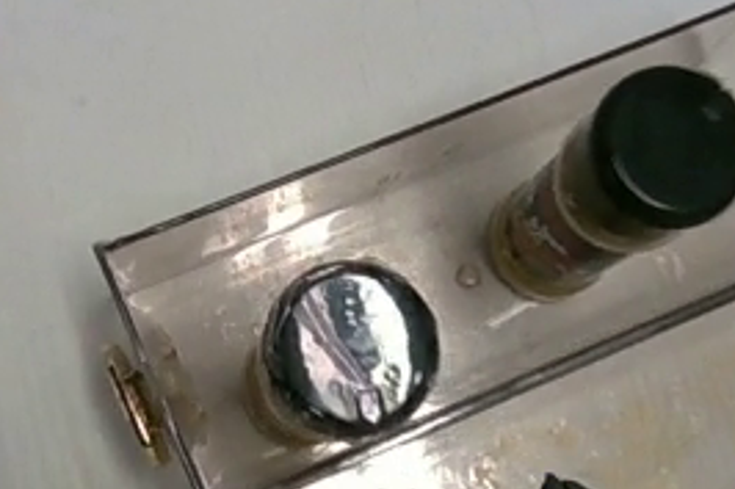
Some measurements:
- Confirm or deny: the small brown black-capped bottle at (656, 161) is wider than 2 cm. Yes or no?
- Yes
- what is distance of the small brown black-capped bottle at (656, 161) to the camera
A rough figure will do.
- From the look of it, the small brown black-capped bottle at (656, 161) is 26 cm from the camera.
